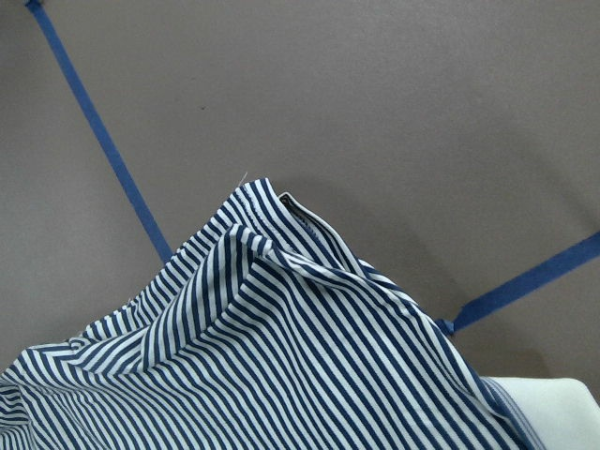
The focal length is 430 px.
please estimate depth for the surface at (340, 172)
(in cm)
~24.6cm
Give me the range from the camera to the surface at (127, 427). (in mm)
~275mm
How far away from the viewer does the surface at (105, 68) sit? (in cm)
~30.3cm
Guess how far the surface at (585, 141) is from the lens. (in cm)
~20.7cm
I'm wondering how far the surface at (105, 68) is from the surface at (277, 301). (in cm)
~20.7cm
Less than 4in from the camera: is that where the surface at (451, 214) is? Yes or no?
no
